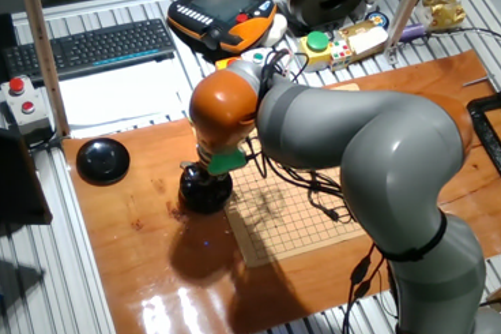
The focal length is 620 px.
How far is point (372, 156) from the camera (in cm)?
80.2
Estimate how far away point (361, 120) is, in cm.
91.3
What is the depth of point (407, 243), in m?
0.85
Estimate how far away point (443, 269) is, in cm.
87.7
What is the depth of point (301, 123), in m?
0.94
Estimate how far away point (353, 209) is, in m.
0.85
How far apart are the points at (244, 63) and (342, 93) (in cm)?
25.7
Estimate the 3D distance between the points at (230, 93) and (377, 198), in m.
0.38
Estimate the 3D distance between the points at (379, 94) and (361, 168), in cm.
16.7
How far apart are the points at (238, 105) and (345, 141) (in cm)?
22.4
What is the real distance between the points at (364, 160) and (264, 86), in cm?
37.6
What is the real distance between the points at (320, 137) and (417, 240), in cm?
21.3
